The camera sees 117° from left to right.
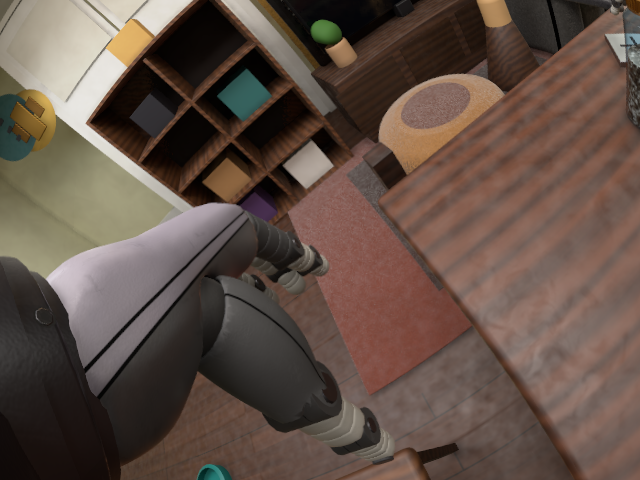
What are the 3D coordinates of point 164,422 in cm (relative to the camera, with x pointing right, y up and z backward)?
(-3.1, -3.7, -5.0)

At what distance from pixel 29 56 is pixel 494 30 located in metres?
3.102

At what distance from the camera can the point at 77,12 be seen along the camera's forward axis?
131.8cm

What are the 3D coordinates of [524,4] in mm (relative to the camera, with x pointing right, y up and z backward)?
(1212, 1395, -1204)

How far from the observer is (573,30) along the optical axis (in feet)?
3.447

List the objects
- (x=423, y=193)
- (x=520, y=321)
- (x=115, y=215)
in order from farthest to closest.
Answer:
1. (x=115, y=215)
2. (x=423, y=193)
3. (x=520, y=321)

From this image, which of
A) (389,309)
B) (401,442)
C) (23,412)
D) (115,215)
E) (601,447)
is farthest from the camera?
(115,215)

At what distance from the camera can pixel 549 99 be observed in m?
0.433

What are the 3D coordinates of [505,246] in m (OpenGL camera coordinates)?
(0.252, -0.009, -0.376)

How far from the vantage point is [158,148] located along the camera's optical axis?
1.846m

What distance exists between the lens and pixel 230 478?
3.975 feet

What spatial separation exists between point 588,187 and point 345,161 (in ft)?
5.641

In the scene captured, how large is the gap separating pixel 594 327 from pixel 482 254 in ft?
0.607

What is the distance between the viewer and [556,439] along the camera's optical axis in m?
0.220

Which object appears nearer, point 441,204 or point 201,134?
point 441,204

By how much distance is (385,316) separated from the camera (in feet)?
4.102

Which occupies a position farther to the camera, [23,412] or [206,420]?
[206,420]

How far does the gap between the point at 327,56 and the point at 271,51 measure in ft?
1.801

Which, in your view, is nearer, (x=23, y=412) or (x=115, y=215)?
(x=23, y=412)

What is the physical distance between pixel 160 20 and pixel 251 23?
0.671 m

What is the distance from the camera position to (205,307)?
7.1 cm

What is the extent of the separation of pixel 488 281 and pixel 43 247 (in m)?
3.970

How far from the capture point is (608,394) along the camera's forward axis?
8.05 inches
